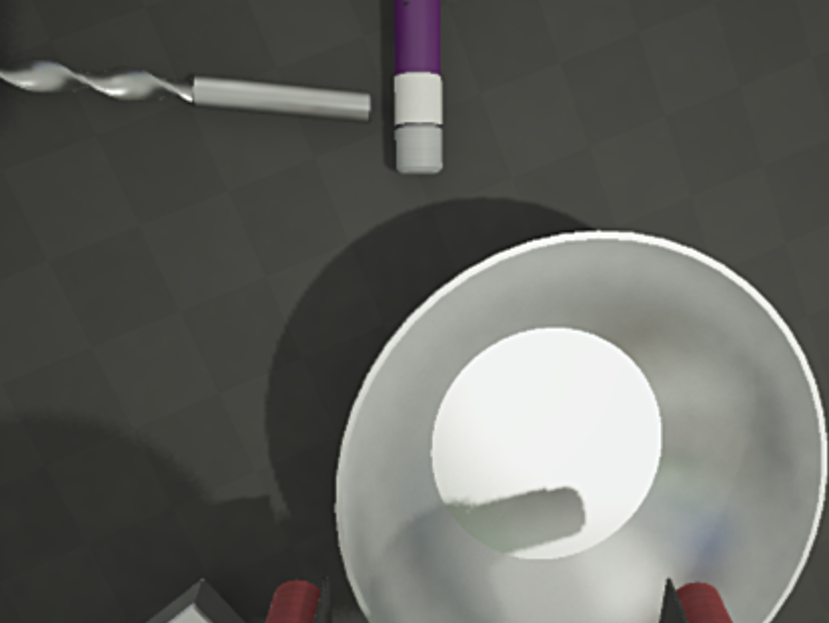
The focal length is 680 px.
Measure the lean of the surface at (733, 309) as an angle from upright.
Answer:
about 19 deg
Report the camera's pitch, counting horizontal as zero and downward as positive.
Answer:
about 81 deg
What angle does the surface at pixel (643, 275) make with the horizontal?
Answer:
about 55 deg
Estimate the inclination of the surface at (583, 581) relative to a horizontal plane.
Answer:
about 37 deg
